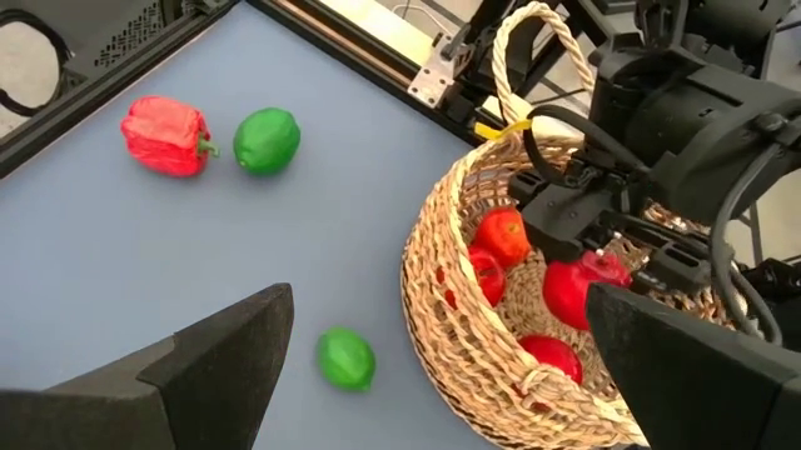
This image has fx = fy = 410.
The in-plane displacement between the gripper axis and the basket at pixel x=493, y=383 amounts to 64 mm right and 181 mm down.
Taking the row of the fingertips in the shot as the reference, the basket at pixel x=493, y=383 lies below it.
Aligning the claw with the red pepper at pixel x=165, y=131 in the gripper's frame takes 251 mm left and 9 mm up.
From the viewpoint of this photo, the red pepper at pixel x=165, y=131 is 405 mm away.
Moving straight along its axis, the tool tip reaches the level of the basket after 177 mm.
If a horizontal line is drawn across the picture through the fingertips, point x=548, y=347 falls below it.
